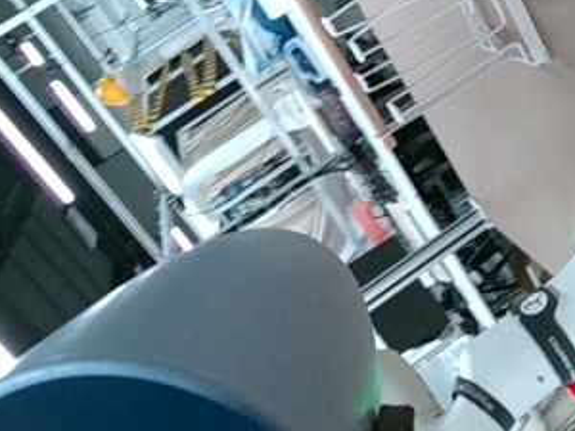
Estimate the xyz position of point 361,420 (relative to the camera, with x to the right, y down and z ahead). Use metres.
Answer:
(0.014, 0.039, 0.142)

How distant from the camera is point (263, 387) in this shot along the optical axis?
12.4cm

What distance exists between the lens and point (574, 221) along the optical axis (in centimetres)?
102.1

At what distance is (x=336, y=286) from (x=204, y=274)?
3.5cm

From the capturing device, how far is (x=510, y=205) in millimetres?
1349

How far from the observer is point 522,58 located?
76.8 cm

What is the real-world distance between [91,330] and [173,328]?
0.01 meters

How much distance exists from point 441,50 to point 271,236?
3.029 ft

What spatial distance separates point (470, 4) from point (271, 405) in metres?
0.78

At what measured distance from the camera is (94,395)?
0.594ft

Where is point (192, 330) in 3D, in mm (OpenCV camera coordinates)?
(-15, 19, 132)

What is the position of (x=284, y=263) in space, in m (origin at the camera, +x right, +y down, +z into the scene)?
(0.000, 0.011, 0.169)

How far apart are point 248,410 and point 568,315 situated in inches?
34.82

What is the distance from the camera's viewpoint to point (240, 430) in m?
0.20

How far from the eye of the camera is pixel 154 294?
0.479 ft

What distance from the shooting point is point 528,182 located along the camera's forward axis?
3.737 feet

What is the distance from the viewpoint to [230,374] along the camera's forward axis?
0.404ft

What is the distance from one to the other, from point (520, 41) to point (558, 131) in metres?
0.15
